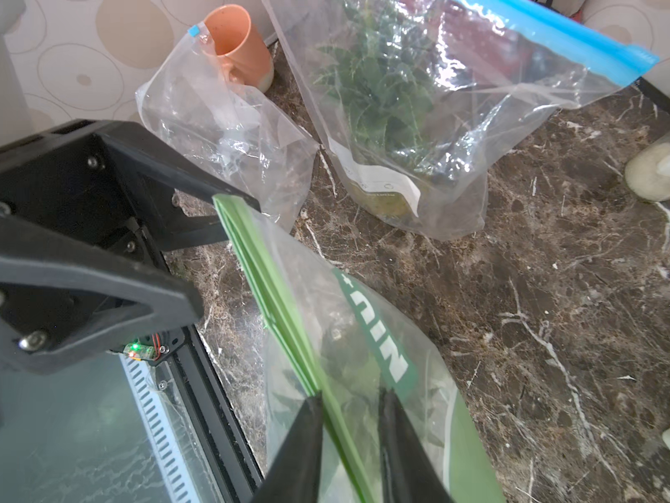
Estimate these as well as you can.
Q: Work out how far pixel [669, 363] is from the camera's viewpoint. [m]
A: I'd estimate 0.302 m.
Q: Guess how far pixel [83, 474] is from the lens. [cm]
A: 44.3 cm, roughly.
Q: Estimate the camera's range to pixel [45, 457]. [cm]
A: I'd say 46.3 cm.
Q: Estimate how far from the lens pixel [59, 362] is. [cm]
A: I'd say 11.7 cm.
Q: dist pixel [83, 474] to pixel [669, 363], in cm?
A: 79.4 cm
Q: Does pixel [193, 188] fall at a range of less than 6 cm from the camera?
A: No.
